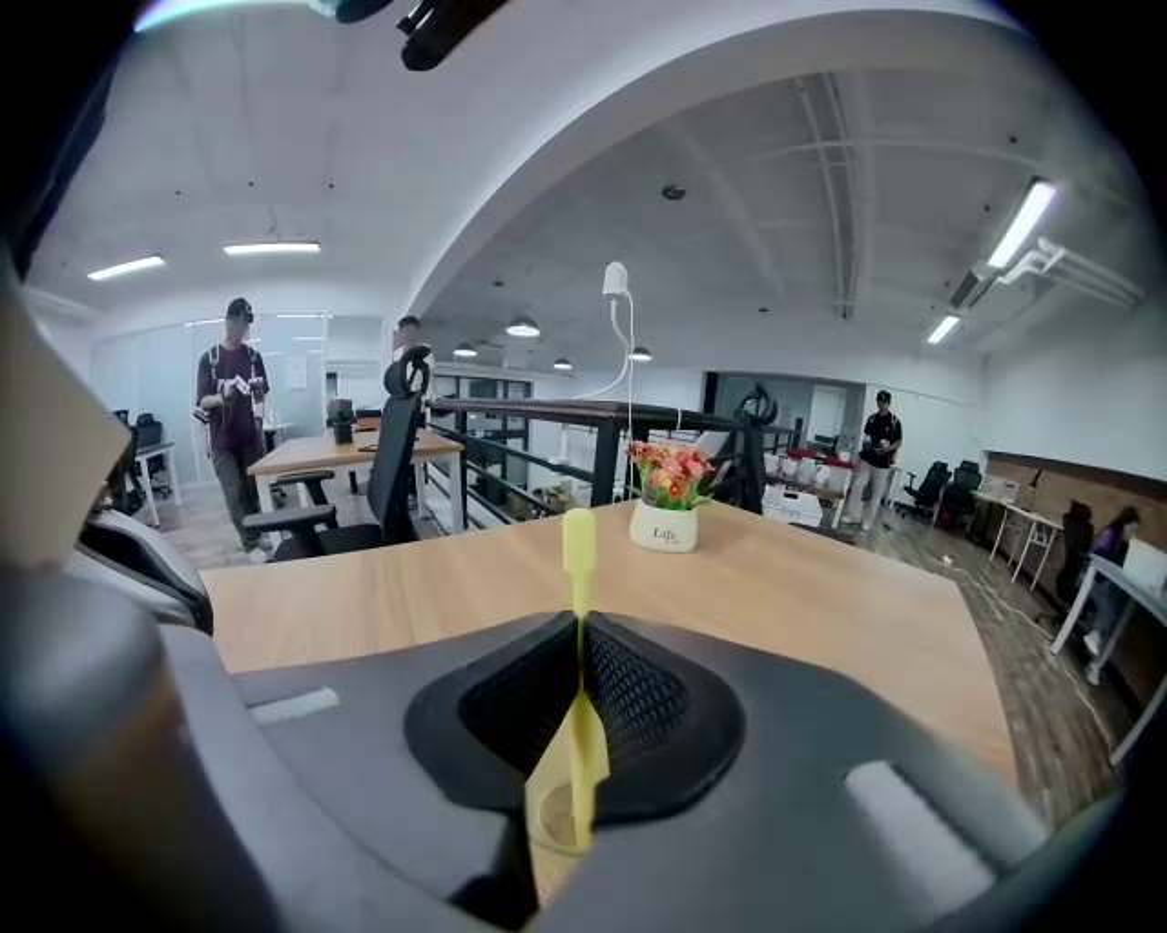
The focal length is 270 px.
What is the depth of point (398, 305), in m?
3.298
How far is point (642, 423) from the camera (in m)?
0.855
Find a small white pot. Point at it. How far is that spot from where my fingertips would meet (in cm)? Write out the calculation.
Where the fingertips would meet: pixel (569, 603), depth: about 10.7 cm
Small white pot: pixel (659, 529), depth: about 45.8 cm
Ahead = object depth - fingertip depth = 45.8 - 10.7 = 35.1 cm
Right of the fingertips: about 13.2 cm
Down from the fingertips: about 4.1 cm
Total distance = sqrt(ahead^2 + right^2 + down^2) = sqrt(35.1^2 + 13.2^2 + 4.1^2) = 37.7 cm
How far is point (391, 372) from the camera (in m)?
0.843
